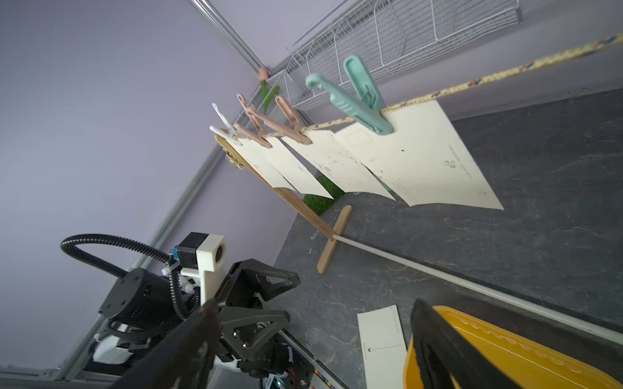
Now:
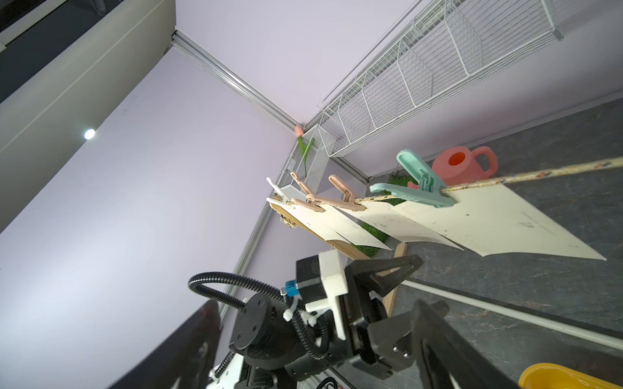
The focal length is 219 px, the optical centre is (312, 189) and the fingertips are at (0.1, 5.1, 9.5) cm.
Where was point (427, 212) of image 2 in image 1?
[366, 144]
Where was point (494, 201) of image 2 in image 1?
[427, 128]
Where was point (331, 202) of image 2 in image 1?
[275, 126]
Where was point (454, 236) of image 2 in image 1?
[388, 180]
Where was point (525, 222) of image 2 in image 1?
[450, 160]
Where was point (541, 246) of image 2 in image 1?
[454, 193]
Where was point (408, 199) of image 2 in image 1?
[346, 110]
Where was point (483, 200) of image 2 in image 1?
[418, 127]
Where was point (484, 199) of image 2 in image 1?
[419, 126]
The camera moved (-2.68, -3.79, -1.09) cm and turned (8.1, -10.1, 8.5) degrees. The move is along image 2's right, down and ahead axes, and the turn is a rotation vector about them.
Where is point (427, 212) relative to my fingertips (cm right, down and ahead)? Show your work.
In image 1: (366, 144)
Lens distortion: small, but non-square pixels can throw off triangulation
Depth ≈ 21.3 cm
Right of the camera = (x - centre x) * depth / focal length = (427 - 312) * 21.3 / 219 = 11.2 cm
Down from the camera = (y - centre y) * depth / focal length = (212 - 189) * 21.3 / 219 = 2.2 cm
From the fingertips = (right, down, depth) - fingertips = (11.2, 2.2, 21.3) - (0.1, 5.1, 9.5) = (11.1, -2.9, 11.8) cm
Would closing now pinch that exact spot? no
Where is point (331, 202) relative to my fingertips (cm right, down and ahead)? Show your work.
In image 1: (275, 126)
Lens distortion: small, but non-square pixels can throw off triangulation
Depth ≈ 28.6 cm
Right of the camera = (x - centre x) * depth / focal length = (331 - 312) * 28.6 / 219 = 2.5 cm
Down from the camera = (y - centre y) * depth / focal length = (202 - 189) * 28.6 / 219 = 1.7 cm
From the fingertips = (right, down, depth) - fingertips = (2.5, 1.7, 28.6) - (0.1, 5.1, 9.5) = (2.4, -3.4, 19.1) cm
Would closing now pinch that exact spot? no
